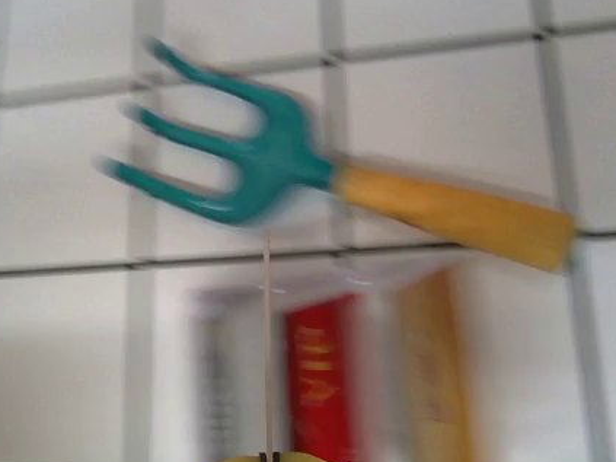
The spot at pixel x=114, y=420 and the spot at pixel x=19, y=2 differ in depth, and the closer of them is the spot at pixel x=114, y=420.
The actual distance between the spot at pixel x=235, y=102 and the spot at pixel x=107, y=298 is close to 11.9 centimeters.
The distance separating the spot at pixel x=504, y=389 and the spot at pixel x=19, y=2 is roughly 33.6 centimeters.
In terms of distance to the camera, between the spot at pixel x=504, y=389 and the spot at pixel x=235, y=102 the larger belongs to the spot at pixel x=235, y=102.
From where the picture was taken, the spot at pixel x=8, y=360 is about 27.5 centimeters away.
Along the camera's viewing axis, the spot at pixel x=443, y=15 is 30.0 centimeters out.
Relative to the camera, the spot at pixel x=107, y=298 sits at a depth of 27.8 centimeters.
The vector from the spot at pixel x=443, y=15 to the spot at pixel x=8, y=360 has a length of 27.9 centimeters.
